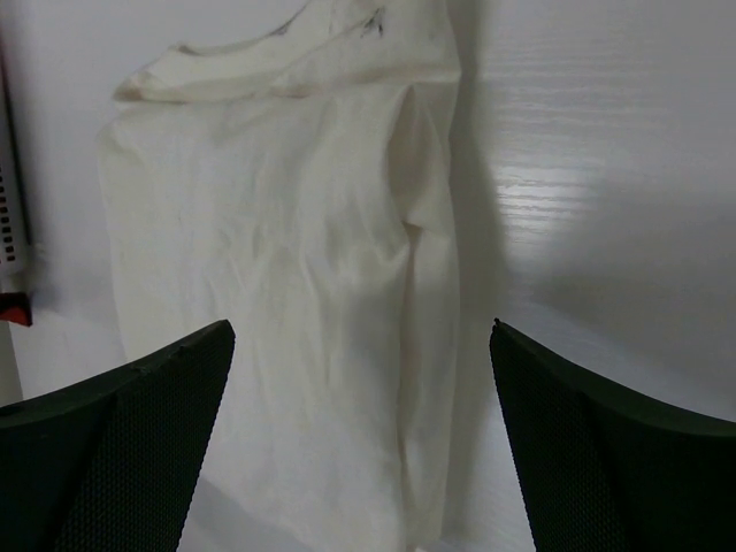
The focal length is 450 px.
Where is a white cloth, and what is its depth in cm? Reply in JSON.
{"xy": [274, 167], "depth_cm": 18.3}
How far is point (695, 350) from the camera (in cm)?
13.3
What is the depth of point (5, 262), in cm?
46.6
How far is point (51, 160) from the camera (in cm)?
41.2
